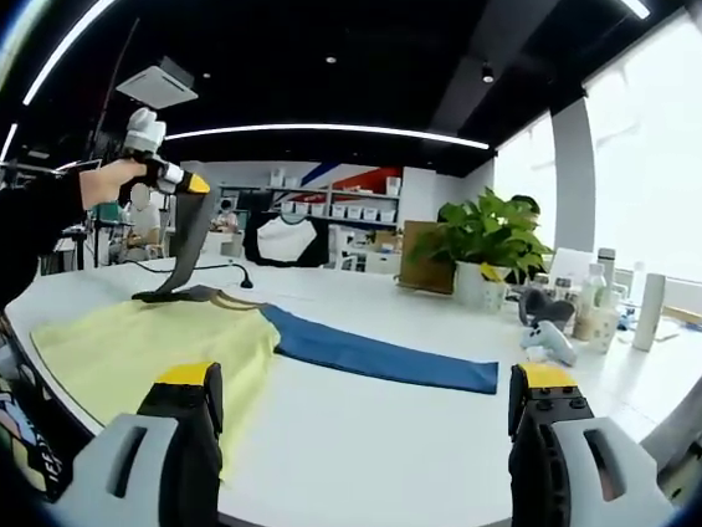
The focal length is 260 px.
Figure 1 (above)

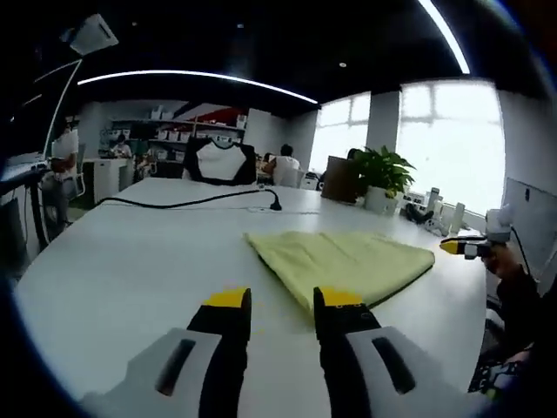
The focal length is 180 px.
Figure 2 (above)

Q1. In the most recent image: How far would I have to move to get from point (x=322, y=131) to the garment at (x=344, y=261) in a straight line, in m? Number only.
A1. 4.358

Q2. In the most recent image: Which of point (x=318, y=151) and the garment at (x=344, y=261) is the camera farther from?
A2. point (x=318, y=151)

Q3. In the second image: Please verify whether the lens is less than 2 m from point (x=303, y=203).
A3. yes

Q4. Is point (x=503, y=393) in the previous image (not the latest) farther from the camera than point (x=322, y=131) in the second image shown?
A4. no

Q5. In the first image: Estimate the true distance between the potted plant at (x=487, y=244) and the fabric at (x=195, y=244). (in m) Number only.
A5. 0.708

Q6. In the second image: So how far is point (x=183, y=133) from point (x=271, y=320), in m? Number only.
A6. 5.284

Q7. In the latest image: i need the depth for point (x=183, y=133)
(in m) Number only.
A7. 4.138

